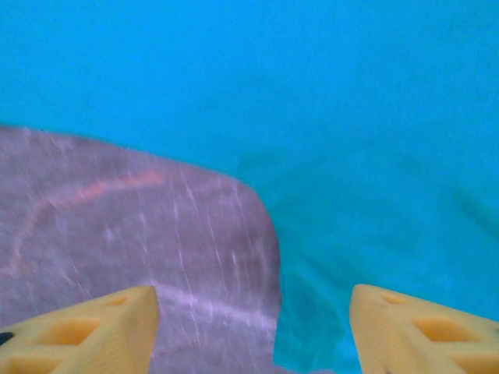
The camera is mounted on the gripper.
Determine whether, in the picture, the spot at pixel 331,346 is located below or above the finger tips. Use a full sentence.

In the picture, the spot at pixel 331,346 is below the finger tips.

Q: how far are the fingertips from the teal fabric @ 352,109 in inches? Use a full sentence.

Measured from the fingertips, the teal fabric @ 352,109 is 3.4 inches away.

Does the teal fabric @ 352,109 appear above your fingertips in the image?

Yes.

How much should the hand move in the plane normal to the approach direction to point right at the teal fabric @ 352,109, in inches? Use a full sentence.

In the tool frame, pointing the fingers straight at the teal fabric @ 352,109 calls for a shift of 1.7 inches to the right and 1.8 inches up.

